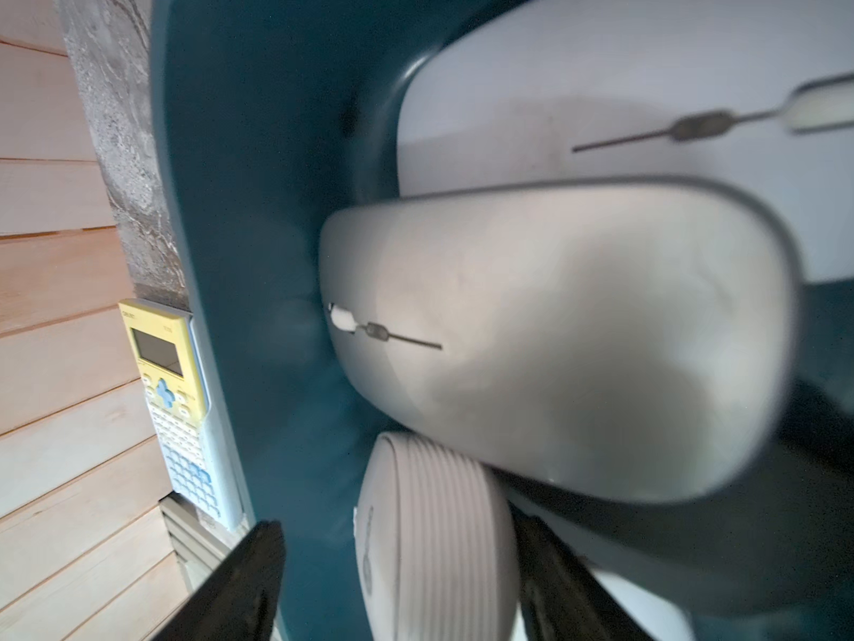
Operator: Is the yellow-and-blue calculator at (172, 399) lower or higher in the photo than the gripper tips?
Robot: higher
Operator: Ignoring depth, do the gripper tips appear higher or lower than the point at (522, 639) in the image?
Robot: higher
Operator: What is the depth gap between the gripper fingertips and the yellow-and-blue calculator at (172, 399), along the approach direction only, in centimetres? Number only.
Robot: 13.9
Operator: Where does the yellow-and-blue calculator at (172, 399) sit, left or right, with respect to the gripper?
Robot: left
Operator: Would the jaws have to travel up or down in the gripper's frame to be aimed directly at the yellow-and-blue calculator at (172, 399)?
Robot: down
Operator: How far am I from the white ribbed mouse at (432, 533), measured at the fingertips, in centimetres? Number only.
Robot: 1.4
